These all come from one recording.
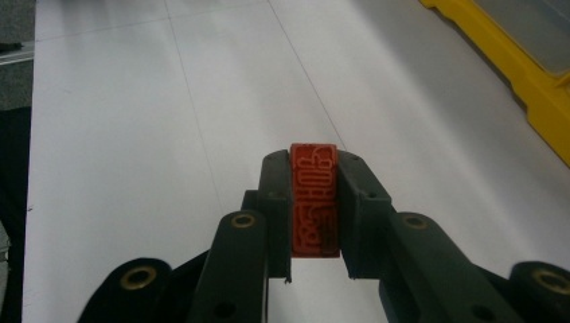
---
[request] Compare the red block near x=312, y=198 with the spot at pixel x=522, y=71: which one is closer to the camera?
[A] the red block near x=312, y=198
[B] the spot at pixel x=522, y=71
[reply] A
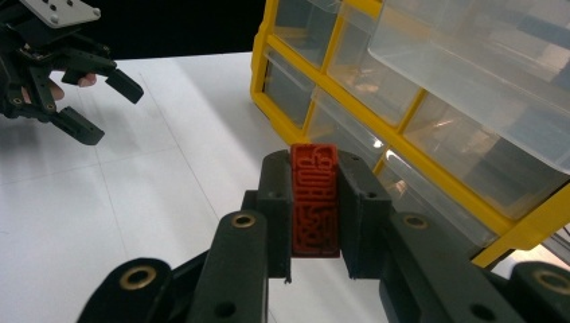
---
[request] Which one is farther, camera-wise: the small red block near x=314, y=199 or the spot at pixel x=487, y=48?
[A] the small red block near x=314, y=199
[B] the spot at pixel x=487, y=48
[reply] B
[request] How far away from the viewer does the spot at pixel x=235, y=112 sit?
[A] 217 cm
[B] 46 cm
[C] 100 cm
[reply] B
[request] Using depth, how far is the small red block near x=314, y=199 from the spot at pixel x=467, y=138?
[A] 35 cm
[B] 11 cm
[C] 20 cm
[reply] C
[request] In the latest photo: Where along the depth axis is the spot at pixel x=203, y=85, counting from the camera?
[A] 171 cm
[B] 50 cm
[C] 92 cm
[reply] B
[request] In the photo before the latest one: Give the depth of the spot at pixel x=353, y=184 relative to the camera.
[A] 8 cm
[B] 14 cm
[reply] A
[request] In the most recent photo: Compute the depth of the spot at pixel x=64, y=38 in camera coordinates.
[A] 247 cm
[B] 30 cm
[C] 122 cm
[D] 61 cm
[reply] B
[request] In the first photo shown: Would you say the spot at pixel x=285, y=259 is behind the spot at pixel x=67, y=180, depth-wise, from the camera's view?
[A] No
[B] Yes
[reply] A
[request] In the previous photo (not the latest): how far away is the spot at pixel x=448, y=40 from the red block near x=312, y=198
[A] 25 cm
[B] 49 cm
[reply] A
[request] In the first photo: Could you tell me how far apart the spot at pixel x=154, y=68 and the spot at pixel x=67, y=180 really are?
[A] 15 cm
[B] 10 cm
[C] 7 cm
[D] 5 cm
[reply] B
